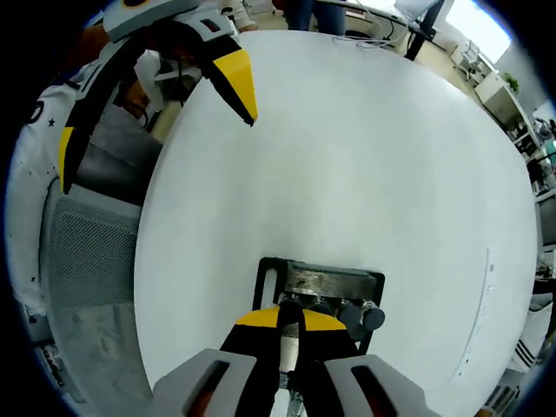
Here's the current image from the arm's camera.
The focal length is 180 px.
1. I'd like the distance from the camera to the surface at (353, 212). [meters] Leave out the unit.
0.193
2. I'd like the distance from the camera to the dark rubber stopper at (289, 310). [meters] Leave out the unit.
0.116
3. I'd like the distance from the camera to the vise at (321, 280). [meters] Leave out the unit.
0.141
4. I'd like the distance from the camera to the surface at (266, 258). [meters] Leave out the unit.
0.183
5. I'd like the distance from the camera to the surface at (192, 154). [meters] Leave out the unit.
0.209
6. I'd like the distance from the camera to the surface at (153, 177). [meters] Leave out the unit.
0.207
